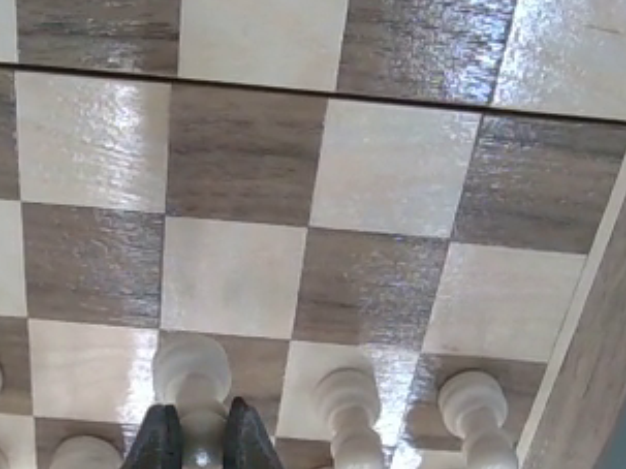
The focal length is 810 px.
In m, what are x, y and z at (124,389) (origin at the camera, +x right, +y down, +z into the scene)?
(-0.046, 0.038, 0.192)

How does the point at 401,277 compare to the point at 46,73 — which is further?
the point at 401,277

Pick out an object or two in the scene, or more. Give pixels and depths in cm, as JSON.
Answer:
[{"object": "tiny pale cream wooden pawn", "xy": [193, 372], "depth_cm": 15.6}, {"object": "checked wooden board", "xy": [193, 118], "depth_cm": 16.2}]

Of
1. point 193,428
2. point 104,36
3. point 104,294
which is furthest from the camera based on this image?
point 104,294

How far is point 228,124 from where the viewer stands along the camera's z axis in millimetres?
163

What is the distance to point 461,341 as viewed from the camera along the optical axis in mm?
192

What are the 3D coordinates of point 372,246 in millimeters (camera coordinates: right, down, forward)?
(13, 3, 178)

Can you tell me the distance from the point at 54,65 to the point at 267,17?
0.042 m

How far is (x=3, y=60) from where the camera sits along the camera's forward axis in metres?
0.154

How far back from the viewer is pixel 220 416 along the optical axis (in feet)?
0.434

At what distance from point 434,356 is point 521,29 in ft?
0.248

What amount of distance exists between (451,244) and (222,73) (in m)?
0.061

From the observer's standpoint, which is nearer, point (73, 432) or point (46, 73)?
point (46, 73)

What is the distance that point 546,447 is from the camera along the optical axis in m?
0.209

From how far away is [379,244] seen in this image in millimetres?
178

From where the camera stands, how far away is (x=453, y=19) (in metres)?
0.157

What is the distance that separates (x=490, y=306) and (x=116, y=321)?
8.5cm

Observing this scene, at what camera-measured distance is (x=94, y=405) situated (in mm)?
194
